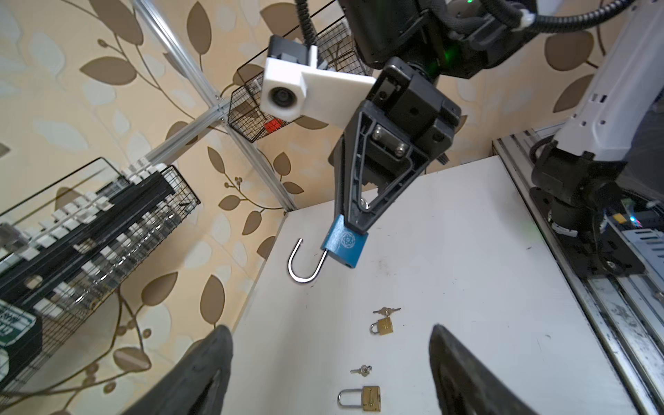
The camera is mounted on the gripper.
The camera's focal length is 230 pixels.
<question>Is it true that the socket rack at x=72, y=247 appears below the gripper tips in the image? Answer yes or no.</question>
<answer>No.</answer>
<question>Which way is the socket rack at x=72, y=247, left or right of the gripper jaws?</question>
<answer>I'd say left.</answer>
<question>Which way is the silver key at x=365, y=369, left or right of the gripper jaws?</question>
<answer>I'd say right.</answer>
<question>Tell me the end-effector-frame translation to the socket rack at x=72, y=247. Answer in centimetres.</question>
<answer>Go 34.3 centimetres left, 9.5 centimetres down and 19.7 centimetres forward.</answer>
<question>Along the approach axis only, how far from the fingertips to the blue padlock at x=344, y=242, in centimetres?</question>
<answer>Roughly 5.7 centimetres.</answer>
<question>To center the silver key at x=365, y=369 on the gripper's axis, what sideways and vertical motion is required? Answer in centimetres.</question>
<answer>To line the gripper up with the silver key at x=365, y=369 in its own frame, it should move 6.2 centimetres right and 32.8 centimetres down.</answer>
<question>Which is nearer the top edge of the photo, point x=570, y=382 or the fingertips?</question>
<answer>The fingertips are closer to the top edge than point x=570, y=382.</answer>
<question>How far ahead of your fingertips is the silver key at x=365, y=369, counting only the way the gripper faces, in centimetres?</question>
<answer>Around 18.0 centimetres to go.</answer>
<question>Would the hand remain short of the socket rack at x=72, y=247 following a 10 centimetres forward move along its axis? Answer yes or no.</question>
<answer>Yes.</answer>
